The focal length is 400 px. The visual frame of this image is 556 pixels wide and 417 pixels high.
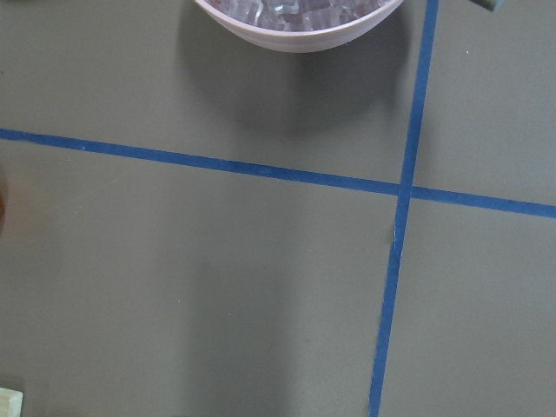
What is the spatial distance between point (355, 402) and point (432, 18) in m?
0.34

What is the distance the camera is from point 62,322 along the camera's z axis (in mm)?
360

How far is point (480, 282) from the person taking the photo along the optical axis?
33.6 cm

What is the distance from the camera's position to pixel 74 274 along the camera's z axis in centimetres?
36.1

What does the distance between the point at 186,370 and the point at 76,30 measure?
324 mm

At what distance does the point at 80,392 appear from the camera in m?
0.36

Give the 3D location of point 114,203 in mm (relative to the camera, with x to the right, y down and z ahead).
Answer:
(-148, -3, 361)

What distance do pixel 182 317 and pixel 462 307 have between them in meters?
0.24

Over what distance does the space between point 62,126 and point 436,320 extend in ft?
1.22

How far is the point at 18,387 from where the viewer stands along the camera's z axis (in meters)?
0.36

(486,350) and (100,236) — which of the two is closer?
(486,350)

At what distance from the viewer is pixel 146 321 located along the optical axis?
0.35 meters

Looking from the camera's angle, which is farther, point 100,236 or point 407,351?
point 100,236

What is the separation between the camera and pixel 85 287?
36.0 cm

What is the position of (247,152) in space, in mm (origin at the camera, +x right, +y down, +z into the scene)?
(-28, -48, 354)

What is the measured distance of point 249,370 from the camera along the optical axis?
1.138 feet

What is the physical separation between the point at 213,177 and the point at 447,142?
20.5 centimetres

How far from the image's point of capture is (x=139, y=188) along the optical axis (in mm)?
360

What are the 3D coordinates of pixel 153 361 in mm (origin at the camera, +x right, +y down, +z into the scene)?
(-111, 136, 353)

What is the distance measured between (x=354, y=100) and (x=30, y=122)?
0.970ft
